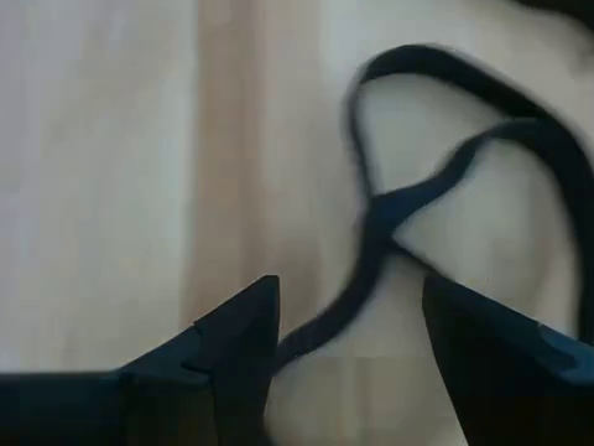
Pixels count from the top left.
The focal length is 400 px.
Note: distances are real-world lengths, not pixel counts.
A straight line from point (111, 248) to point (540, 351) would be 0.120 m long.
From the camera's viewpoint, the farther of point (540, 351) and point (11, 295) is point (11, 295).
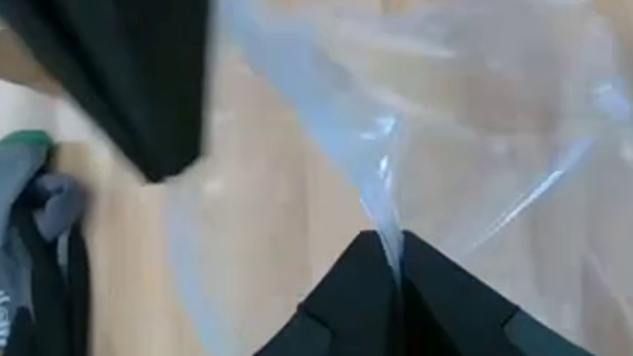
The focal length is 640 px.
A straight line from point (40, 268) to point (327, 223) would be 0.178 m long.
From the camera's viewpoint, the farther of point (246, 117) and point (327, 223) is point (246, 117).
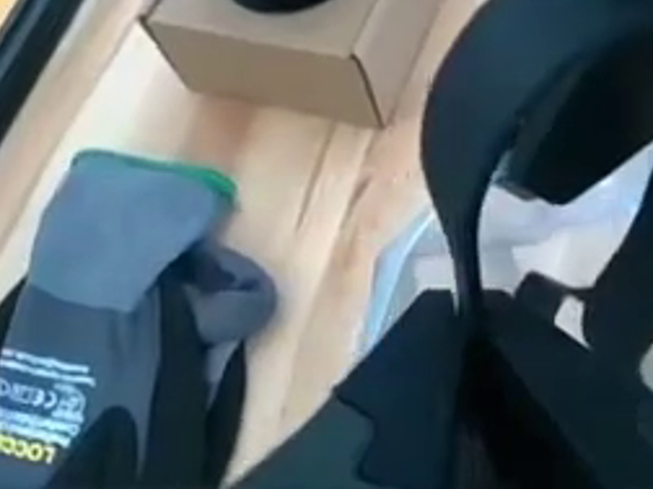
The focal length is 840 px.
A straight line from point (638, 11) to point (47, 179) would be 0.340 m long.
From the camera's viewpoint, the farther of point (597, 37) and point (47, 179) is point (47, 179).
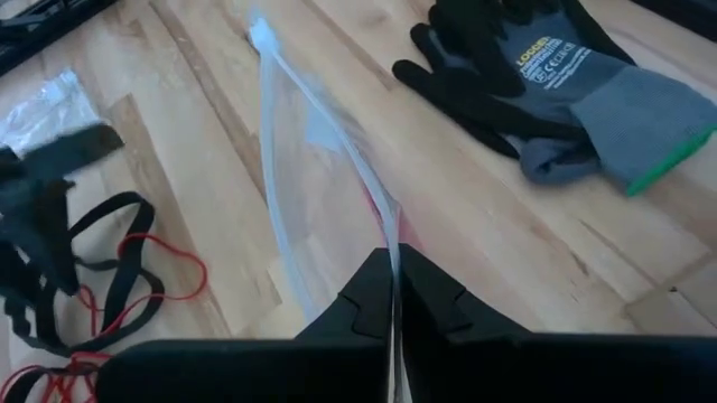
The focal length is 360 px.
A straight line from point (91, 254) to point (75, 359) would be 0.092 m long.
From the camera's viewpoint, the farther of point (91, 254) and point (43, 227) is point (91, 254).
